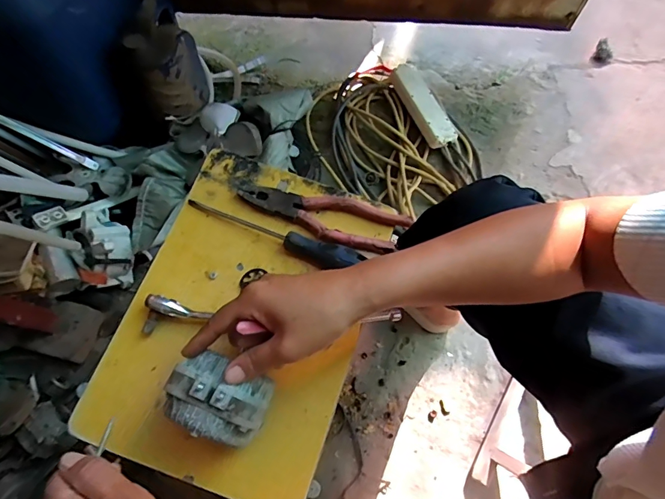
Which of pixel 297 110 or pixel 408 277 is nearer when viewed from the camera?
pixel 408 277

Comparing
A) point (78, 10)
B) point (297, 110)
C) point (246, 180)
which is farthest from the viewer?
point (297, 110)

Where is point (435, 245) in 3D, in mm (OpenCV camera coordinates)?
(87, -4, 355)

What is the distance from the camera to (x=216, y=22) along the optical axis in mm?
1163

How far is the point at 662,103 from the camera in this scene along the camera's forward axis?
3.538ft

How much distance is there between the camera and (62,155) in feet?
2.80

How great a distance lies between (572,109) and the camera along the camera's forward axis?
1082mm

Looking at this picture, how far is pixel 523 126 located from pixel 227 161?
0.84m

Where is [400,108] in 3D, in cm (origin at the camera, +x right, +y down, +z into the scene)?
(16.7, -34.7, 103.9)

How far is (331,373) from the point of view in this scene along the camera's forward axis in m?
0.43

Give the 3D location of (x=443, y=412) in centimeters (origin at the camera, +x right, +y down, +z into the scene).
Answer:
(21.7, 31.9, 82.0)

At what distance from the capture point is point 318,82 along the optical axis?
45.12 inches

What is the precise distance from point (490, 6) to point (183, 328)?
95.4cm

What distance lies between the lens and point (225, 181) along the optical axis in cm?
49.3

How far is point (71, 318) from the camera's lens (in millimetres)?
825

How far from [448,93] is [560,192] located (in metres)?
0.38

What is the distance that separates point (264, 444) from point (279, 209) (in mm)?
241

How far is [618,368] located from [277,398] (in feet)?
1.07

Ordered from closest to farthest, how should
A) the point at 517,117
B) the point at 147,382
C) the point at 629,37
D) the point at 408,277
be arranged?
1. the point at 408,277
2. the point at 147,382
3. the point at 517,117
4. the point at 629,37

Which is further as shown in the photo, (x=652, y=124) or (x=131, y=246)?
(x=652, y=124)

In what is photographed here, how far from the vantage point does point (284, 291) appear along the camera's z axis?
1.092 feet

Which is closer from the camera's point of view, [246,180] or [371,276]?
[371,276]

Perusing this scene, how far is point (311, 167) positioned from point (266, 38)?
1.553 feet
